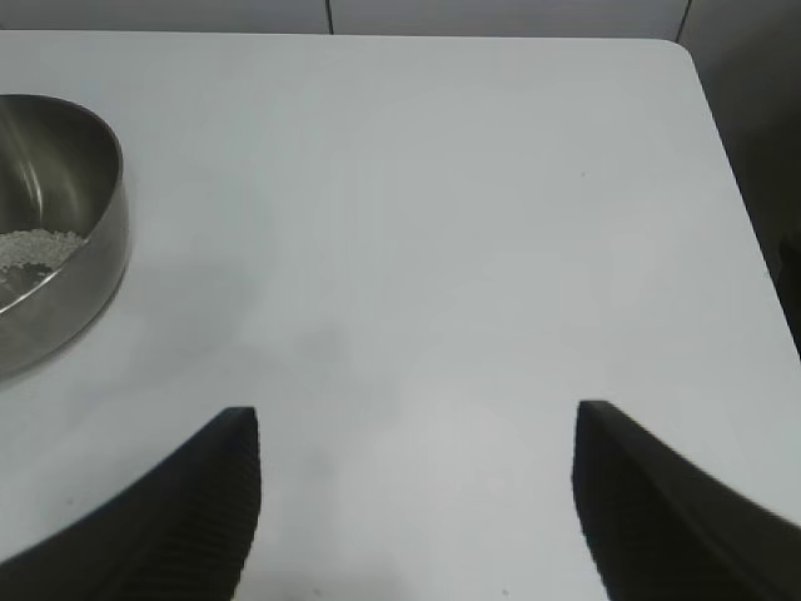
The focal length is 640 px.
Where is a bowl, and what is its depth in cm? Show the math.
Position in the image: (59, 150)
Edges: (64, 100), (64, 343)
Size in pixels = 343 − 100 = 243 px
Physical size ≈ 16.0 cm
Depth = focal length × physical size ÷ size in pixels = 640 × 16.0 ÷ 243 = 42.1 cm
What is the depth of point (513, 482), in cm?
34.7
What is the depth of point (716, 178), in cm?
50.0
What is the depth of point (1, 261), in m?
0.432
